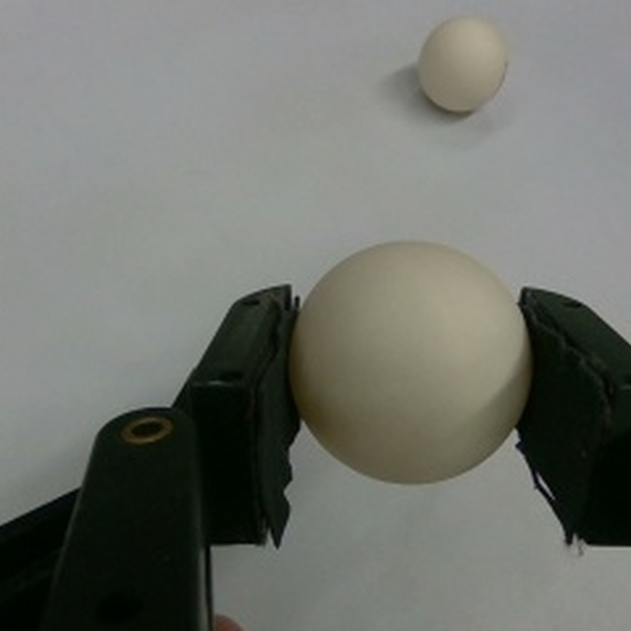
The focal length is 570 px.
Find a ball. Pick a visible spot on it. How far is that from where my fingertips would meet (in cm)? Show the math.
Where the fingertips would meet: pixel (401, 354), depth ≈ 11.4 cm
Ball: pixel (461, 59), depth ≈ 24.5 cm
Ahead = object depth - fingertip depth = 24.5 - 11.4 = 13.1 cm
Right of the fingertips ≈ 3.7 cm
Down from the fingertips ≈ -11.8 cm
Total distance = √(ahead² + right² + down²) = √(13.1² + 3.7² + (-11.8)²) = 18.0 cm
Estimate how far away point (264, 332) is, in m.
0.091
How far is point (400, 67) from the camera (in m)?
0.285
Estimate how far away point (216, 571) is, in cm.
16.4
